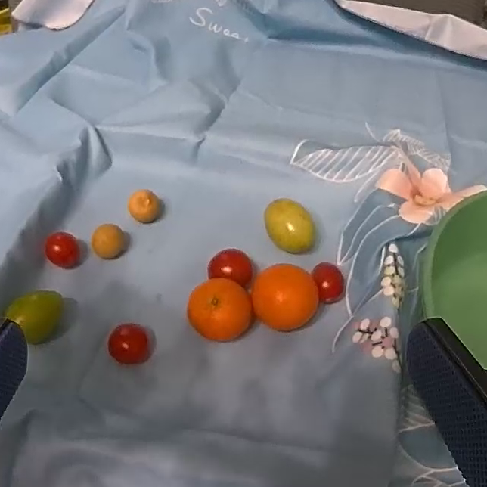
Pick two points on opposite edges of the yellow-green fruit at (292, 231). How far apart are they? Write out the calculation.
Physical size ≈ 4.6 cm
Opposite edges: (276, 199), (303, 253)
Apparent size = sqrt((303 - 276)^2 + (253 - 199)^2) = 60 px
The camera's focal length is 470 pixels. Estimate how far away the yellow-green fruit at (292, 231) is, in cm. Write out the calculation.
Depth = focal length * physical size / apparent size = 470 * 4.6 / 60 = 36.0 cm
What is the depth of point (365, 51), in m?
0.603
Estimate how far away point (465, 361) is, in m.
0.085
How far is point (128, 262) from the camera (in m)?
0.358
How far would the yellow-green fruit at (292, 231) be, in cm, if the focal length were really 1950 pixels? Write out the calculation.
Depth = focal length * physical size / apparent size = 1950 * 4.6 / 60 = 149.5 cm
